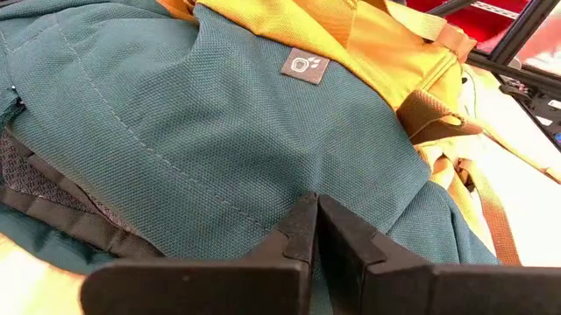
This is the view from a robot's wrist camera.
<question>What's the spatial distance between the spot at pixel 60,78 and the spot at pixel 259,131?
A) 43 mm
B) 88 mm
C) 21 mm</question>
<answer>B) 88 mm</answer>
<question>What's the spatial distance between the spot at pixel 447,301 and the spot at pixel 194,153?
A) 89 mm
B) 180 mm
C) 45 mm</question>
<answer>A) 89 mm</answer>
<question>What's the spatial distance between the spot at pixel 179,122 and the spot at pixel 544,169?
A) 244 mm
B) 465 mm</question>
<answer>B) 465 mm</answer>
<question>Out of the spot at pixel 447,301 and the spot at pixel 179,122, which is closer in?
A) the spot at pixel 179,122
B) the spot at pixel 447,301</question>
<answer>B) the spot at pixel 447,301</answer>
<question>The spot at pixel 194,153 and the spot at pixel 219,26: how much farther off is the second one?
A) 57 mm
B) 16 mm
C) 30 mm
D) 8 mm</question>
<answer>C) 30 mm</answer>
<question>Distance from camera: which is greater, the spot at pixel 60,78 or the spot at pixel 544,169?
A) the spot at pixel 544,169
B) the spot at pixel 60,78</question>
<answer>A) the spot at pixel 544,169</answer>
